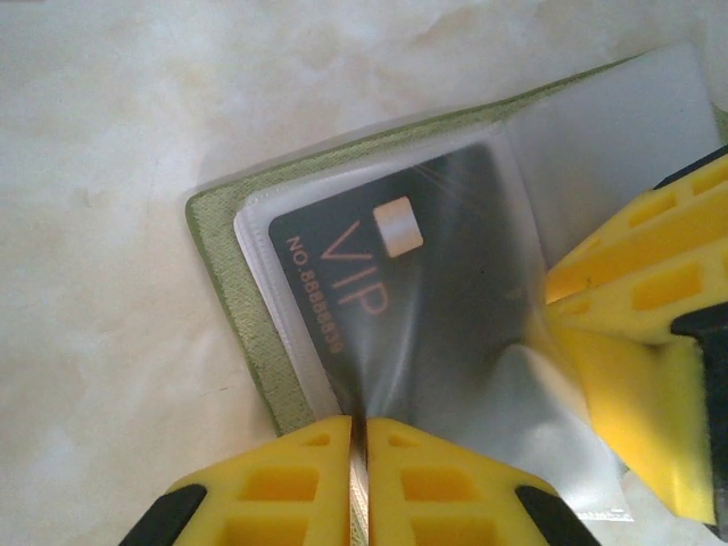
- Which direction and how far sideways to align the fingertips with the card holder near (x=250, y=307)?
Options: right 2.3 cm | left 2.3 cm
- left 2.3 cm
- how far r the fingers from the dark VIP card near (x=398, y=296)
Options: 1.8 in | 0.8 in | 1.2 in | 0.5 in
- 1.2 in
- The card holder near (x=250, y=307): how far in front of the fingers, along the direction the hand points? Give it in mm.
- 10 mm
